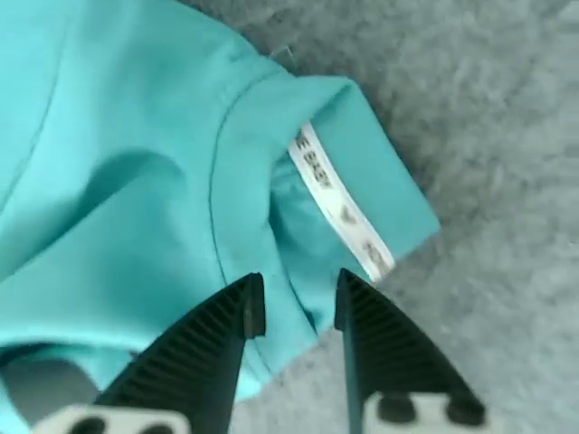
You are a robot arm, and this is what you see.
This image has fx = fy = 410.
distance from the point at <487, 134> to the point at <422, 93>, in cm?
2.9 cm

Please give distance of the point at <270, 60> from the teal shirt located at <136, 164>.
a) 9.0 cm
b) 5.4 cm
b) 5.4 cm

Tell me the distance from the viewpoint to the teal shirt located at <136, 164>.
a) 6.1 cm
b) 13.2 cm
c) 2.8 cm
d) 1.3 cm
b) 13.2 cm

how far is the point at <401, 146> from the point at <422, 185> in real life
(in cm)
1.8 cm

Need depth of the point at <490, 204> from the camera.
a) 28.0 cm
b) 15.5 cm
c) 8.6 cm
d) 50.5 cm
b) 15.5 cm

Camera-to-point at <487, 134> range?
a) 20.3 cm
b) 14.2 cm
b) 14.2 cm

